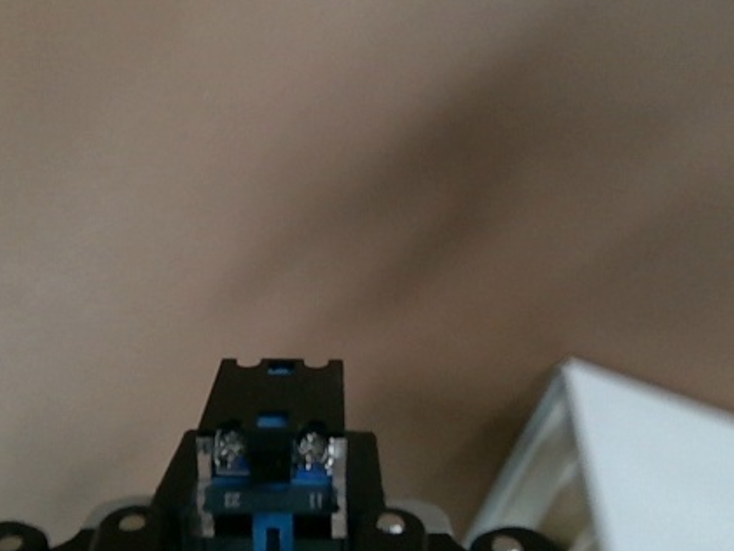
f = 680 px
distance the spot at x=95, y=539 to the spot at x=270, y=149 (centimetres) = 39.1
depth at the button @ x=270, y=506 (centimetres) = 13.2
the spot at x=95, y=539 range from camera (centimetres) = 11.4
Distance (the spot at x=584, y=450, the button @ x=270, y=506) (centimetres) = 35.1
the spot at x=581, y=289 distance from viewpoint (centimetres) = 50.3
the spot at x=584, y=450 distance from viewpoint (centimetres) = 44.1
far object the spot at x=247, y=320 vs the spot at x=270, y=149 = spot at x=247, y=320
